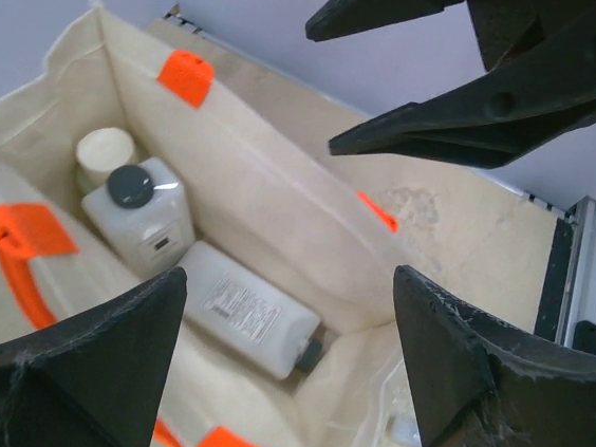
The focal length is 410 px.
Measured only along the gripper's pointing direction, how far away from the fingertips is the white bottle located at (233, 303)?

The white bottle located at (233, 303): 5.2 inches.

Measured only along the gripper's pointing direction, how far away from the fingertips is the canvas bag located at (265, 203)?

The canvas bag located at (265, 203): 5.9 inches.

Before grasping the canvas bag located at (265, 203), does the gripper need to go left?

Yes.

Which side would I find the white bottle located at (233, 303) on relative to my fingers, left or right?

Easy: left.

